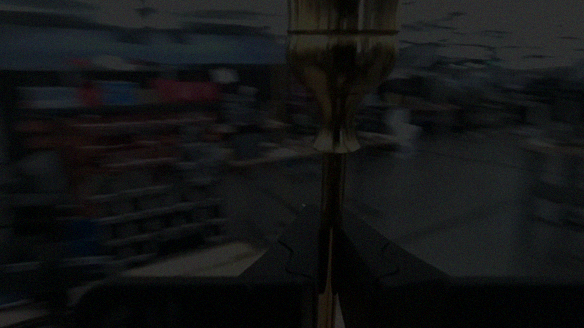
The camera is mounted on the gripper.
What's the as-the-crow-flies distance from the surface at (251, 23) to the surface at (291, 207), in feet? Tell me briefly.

They're about 9.0ft apart.

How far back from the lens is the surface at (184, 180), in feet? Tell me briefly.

It's 7.0ft away.

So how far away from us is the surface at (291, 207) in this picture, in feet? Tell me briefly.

Approximately 10.8ft.

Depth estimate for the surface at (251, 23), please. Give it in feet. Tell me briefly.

It's about 13.8ft away.

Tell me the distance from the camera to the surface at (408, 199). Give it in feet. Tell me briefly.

It's roughly 11.0ft from the lens.

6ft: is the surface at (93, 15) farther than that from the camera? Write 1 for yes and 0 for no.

1

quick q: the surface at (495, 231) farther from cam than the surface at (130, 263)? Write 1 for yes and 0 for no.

1

